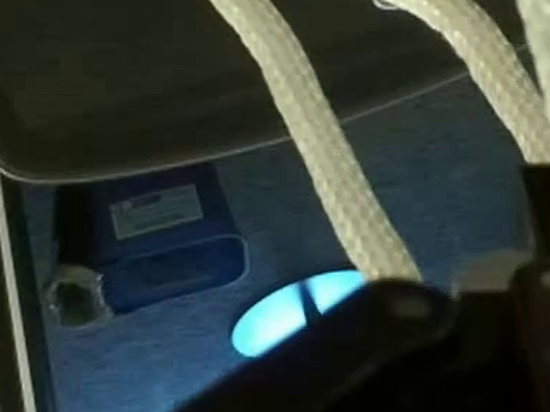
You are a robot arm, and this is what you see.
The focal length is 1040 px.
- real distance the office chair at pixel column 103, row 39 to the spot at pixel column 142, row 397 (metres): 2.51
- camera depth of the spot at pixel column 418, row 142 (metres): 3.20
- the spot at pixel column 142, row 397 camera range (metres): 3.20
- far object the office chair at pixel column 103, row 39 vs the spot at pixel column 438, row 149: spot at pixel column 438, row 149
